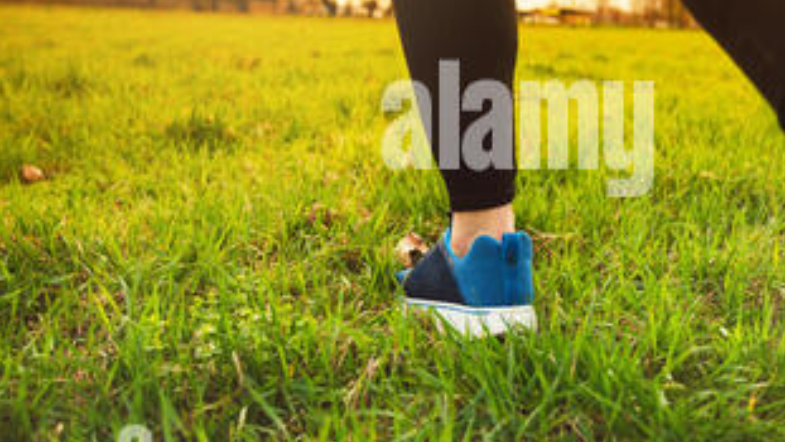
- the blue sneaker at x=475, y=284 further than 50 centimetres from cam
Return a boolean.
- true
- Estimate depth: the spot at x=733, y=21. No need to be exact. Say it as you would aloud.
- sixty-one centimetres
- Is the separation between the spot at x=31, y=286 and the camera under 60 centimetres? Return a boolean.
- false
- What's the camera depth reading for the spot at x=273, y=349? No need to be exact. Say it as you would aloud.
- seventy-eight centimetres
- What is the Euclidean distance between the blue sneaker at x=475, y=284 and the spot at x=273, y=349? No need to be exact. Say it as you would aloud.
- nineteen centimetres
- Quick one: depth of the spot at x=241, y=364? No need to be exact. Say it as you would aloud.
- seventy-six centimetres
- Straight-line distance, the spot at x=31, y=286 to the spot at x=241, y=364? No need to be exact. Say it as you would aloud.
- thirty-two centimetres
